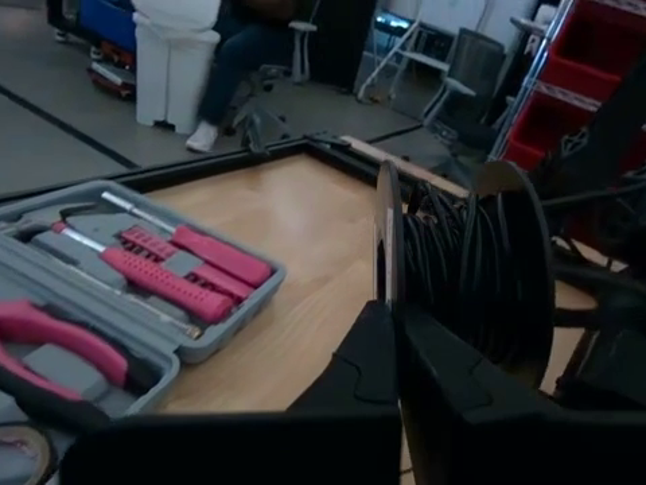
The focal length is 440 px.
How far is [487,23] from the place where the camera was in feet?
12.013

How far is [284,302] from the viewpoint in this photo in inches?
14.71

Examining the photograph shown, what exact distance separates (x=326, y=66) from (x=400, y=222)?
4.142 meters

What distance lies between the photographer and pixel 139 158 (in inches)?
91.46

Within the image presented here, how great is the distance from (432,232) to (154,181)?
409mm

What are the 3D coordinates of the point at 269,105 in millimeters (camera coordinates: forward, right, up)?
(3373, -398, 1041)

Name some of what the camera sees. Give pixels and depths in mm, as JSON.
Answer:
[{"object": "small black spool", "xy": [470, 278], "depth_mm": 121}]

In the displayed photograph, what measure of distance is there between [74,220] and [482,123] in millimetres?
3081

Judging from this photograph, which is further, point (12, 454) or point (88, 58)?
point (88, 58)

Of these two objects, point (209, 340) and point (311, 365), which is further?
point (311, 365)

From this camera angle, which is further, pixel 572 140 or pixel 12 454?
pixel 572 140

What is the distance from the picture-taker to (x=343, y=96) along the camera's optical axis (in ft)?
14.018

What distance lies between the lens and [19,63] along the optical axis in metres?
3.033

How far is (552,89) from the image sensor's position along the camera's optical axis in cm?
157.4

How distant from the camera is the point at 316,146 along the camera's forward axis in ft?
2.259

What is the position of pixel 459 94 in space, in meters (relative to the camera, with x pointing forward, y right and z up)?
(3.007, 0.966, 1.039)

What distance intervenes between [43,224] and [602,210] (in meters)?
0.425

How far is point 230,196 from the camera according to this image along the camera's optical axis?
51.3cm
